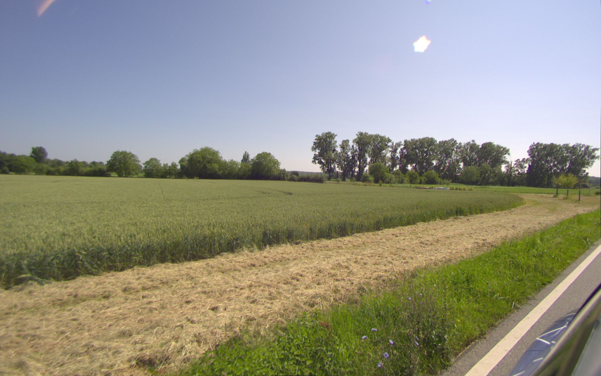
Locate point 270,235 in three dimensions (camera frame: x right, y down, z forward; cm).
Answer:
(-77, 145, 920)

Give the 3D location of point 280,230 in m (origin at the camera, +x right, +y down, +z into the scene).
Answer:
(-0.48, 1.34, 9.36)

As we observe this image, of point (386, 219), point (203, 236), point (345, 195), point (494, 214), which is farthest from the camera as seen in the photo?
point (345, 195)

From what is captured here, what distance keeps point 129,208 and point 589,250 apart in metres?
16.4

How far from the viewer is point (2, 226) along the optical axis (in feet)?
28.8

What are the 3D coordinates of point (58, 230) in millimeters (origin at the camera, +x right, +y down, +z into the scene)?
(-6002, 1115, 7827)

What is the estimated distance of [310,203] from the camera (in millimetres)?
18545

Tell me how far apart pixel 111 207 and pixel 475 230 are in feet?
51.9

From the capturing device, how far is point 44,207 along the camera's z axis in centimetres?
1369

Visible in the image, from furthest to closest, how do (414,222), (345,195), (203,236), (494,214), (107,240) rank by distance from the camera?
(345,195)
(494,214)
(414,222)
(203,236)
(107,240)

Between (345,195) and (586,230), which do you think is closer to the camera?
(586,230)

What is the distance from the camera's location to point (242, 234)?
8492mm

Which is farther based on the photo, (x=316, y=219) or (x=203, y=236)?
(x=316, y=219)

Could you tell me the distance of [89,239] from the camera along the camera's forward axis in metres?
6.96

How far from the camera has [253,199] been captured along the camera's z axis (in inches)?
819

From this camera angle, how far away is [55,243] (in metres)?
6.24

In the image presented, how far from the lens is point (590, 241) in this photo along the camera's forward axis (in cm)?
803

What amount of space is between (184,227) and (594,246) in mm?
10445

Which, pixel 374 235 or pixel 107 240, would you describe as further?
pixel 374 235

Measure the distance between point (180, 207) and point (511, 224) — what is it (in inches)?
608

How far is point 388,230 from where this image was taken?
12.1 metres

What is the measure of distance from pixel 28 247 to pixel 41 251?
312 millimetres

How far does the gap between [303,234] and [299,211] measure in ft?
10.6
